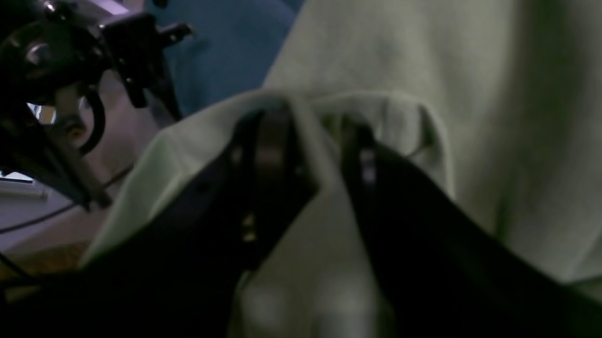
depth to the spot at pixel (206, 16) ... 32.3 centimeters.
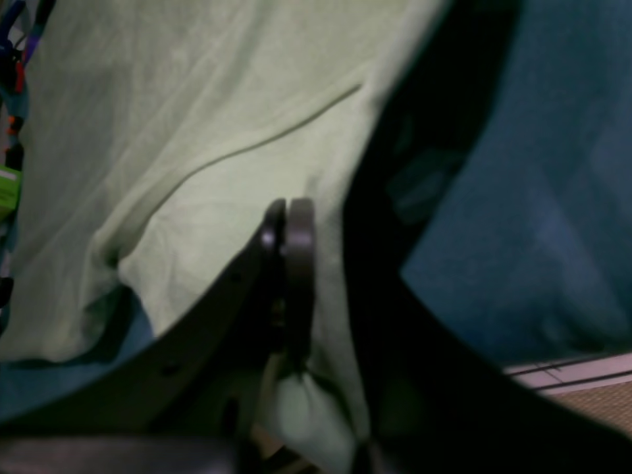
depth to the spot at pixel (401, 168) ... 12.9 centimeters.
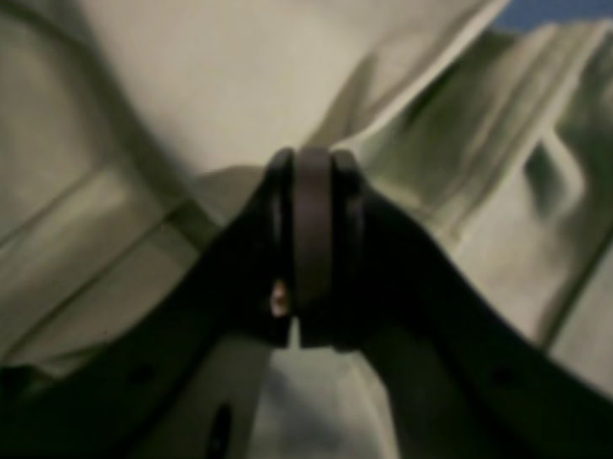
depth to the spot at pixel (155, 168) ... 17.0 centimeters.
